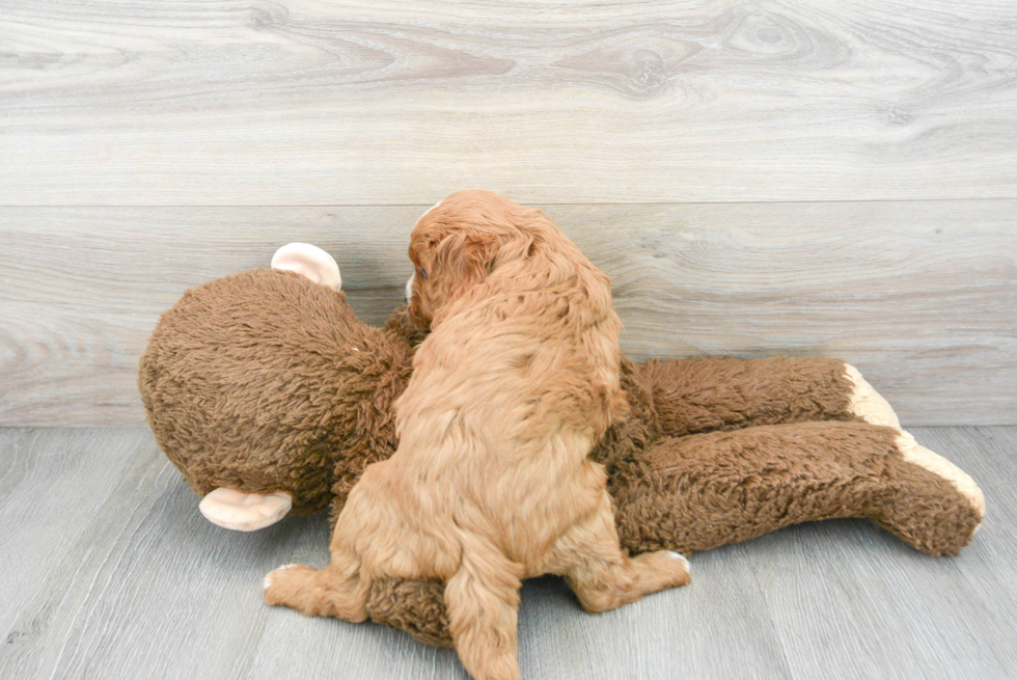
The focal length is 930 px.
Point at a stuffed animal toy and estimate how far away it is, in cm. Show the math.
Location: (667, 462)
Endpoints: (138, 381), (979, 493)
Size in pixels = √((979 - 138)² + (493 - 381)²) = 848 px
Real size ≈ 65.0 cm
Distance from the camera = focal length · real size / size in pixels = 930 · 65.0 / 848 = 71.3 cm
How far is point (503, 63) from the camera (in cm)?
74.2
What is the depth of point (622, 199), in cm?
78.5
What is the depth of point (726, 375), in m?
0.806
